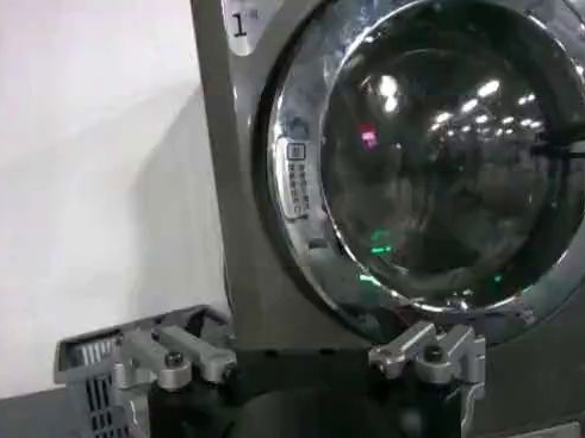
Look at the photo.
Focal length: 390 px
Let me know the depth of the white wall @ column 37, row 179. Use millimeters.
1195 millimeters.

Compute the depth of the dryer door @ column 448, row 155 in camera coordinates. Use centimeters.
59.3 centimeters.

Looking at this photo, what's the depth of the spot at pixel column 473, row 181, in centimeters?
60.0 centimeters.

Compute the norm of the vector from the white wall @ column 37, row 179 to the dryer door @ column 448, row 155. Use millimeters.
1194 millimeters.

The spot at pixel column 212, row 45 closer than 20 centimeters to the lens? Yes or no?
No.

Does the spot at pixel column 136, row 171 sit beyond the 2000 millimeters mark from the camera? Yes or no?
No.

